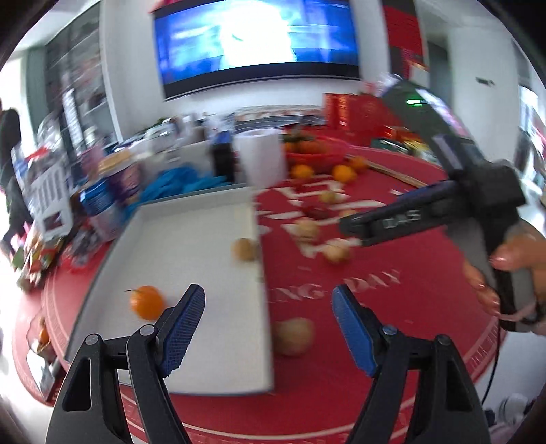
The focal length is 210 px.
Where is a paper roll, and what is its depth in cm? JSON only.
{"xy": [262, 159], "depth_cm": 34.6}
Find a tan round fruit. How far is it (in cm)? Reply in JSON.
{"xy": [292, 335], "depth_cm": 14.1}
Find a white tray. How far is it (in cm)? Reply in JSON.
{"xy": [175, 244], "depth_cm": 27.4}
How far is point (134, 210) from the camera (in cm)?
31.3
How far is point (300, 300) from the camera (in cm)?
19.1
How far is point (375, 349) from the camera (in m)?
0.06
